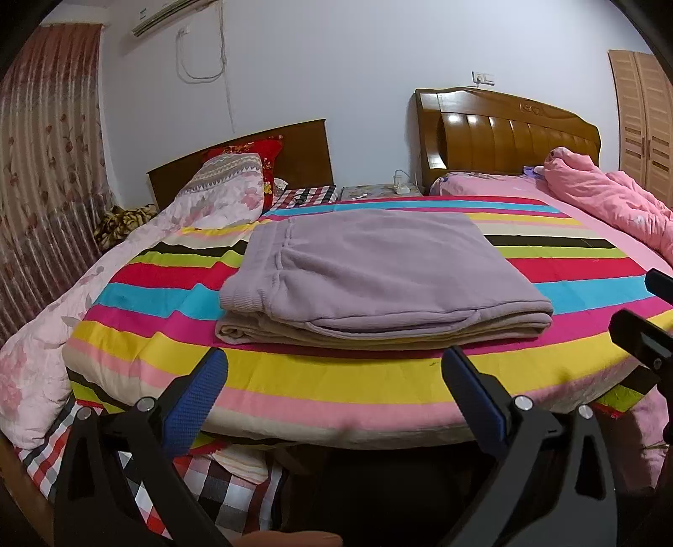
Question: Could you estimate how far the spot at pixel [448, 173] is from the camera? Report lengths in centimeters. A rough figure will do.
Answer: ~133 cm

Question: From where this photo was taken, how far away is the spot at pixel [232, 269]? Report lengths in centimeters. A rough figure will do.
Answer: ~39 cm

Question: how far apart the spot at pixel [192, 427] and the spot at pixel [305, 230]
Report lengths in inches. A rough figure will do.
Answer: ~11 in

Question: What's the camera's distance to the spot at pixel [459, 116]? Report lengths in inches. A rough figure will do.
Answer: ~49 in

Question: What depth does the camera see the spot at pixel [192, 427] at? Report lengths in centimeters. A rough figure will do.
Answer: ~7 cm

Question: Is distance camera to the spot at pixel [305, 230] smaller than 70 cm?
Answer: yes

